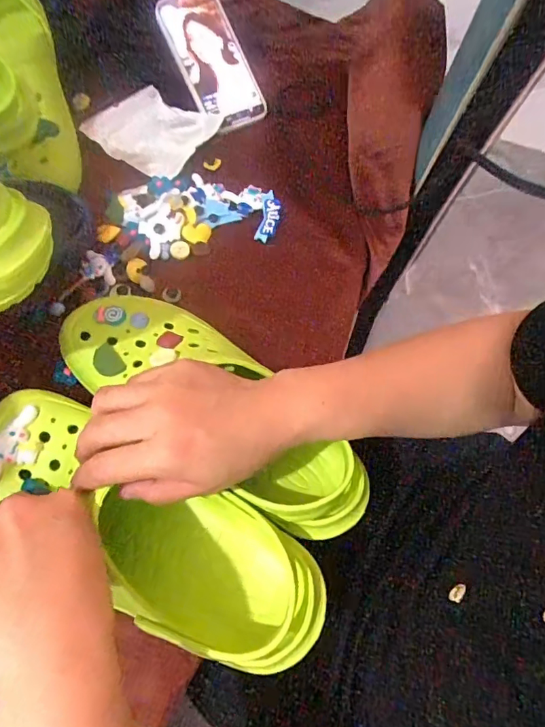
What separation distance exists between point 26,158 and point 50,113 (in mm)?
53

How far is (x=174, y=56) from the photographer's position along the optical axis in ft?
1.864

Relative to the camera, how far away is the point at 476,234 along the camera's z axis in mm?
1295

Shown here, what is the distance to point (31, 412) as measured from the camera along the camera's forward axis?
1.165 feet

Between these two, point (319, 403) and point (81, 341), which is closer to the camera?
point (319, 403)

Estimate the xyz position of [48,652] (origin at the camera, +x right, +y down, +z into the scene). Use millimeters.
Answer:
(-103, 133, 216)

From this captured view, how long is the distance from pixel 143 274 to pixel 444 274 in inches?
43.97

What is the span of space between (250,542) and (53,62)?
57.0 centimetres

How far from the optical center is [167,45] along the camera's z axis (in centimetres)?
56.4

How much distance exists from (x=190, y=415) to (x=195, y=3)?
550 millimetres

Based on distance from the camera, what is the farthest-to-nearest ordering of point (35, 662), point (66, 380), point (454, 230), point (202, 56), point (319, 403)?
point (454, 230) → point (202, 56) → point (66, 380) → point (319, 403) → point (35, 662)

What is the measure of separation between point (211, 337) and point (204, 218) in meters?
0.181

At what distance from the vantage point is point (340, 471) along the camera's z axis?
15.11 inches

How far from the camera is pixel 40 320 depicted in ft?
1.449

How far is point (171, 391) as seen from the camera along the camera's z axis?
0.962 feet

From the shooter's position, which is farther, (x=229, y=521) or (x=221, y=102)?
(x=221, y=102)

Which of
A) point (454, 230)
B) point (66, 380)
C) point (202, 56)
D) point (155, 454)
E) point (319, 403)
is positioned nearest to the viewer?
point (155, 454)

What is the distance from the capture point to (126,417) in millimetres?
287

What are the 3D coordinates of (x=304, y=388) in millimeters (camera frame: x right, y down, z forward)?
(22, 17, 329)

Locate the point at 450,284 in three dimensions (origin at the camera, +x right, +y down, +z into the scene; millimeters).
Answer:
(528, -235, 1396)

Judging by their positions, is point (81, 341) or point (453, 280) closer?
point (81, 341)

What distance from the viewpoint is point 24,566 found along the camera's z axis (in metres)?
0.240

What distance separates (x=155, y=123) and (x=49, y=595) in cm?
55.2
